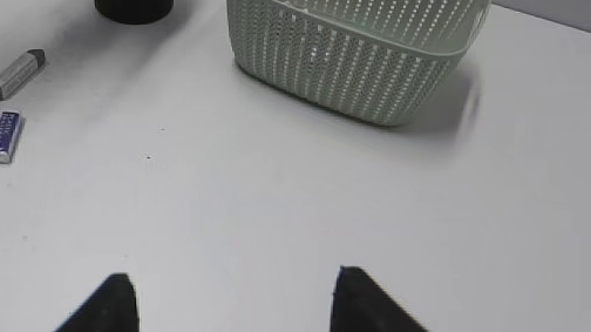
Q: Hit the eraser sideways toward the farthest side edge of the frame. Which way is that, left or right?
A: Right.
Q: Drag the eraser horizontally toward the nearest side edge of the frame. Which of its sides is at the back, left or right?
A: Right.
